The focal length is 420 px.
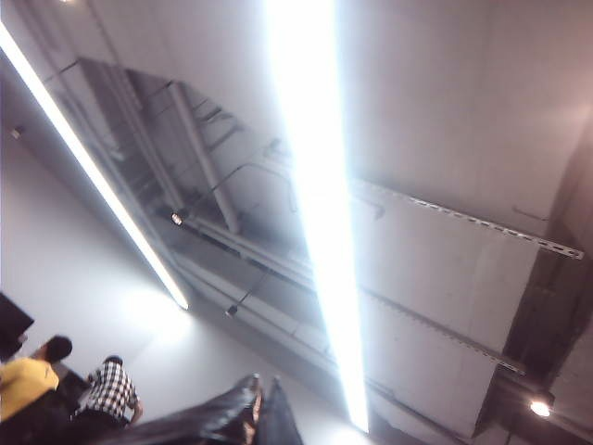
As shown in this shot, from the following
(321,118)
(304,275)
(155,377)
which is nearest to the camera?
(321,118)

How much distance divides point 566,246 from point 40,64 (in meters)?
4.491

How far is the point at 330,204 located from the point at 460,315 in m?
1.060

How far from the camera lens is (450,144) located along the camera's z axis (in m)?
1.657

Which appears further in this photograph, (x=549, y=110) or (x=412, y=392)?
(x=412, y=392)

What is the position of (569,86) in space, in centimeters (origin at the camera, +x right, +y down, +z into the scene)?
(79.4, -41.2, 126.6)

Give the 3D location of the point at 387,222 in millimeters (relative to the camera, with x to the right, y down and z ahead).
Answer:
(446, -10, 2251)

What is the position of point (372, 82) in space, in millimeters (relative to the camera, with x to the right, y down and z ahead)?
(270, -560, 1663)

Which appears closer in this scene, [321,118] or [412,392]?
[321,118]

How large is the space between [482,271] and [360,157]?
840mm

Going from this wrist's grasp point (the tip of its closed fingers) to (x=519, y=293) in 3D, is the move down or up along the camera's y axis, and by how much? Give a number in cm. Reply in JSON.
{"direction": "down", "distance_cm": 30.4}

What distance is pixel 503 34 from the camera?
4.157 feet

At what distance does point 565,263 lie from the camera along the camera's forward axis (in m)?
2.381

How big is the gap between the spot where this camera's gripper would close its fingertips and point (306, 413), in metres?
5.355

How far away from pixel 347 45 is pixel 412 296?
1.632 metres

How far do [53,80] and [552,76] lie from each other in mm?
4411

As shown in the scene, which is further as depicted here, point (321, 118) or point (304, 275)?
point (304, 275)

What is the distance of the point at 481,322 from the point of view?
2.435 m

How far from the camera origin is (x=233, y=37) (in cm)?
207.5

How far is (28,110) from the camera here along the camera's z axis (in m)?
5.150

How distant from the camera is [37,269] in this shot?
5.185 meters

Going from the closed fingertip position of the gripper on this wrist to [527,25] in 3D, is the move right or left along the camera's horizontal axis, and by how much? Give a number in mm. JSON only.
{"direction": "right", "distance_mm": 650}

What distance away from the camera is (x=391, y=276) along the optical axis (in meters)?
2.640

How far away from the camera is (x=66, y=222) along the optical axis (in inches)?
220.02

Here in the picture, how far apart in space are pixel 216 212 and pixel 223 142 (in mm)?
1517

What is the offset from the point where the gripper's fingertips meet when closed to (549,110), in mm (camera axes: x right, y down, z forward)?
(793, -399, 1256)

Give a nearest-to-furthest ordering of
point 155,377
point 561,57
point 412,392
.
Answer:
point 561,57 → point 412,392 → point 155,377
